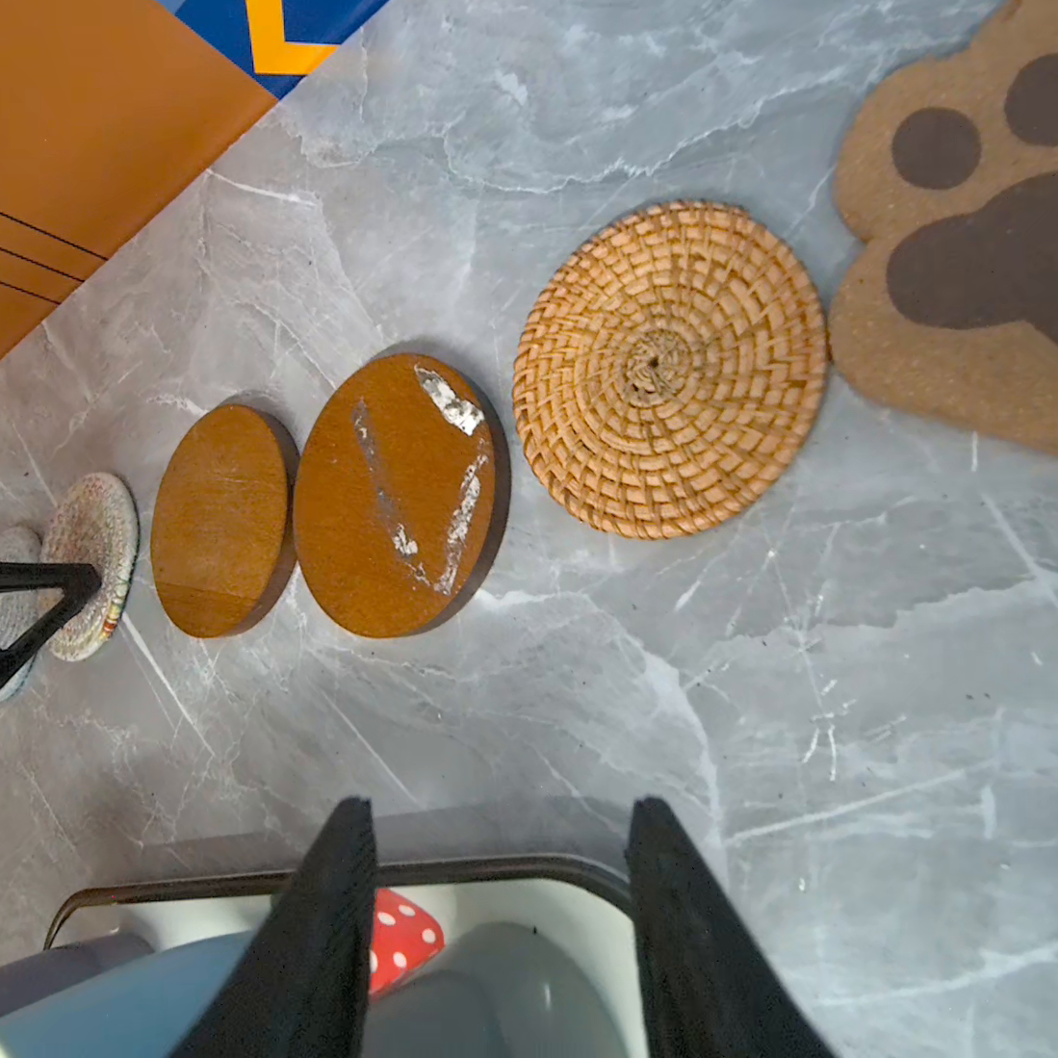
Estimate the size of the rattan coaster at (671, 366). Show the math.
Real size ≈ 10.5 cm
Edge pixels: (558, 273), (782, 471)
Size in the image = √((782 - 558)² + (471 - 273)²) = 299 px
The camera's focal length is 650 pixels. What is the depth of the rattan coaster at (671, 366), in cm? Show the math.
Distance = focal length · real size / size in the image = 650 · 10.5 / 299 = 22.8 cm
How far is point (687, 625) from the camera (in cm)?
20.2
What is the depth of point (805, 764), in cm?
17.8
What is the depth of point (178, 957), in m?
0.222
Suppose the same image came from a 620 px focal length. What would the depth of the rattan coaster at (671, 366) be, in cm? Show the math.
Distance = focal length · real size / size in the image = 620 · 10.5 / 299 = 21.8 cm
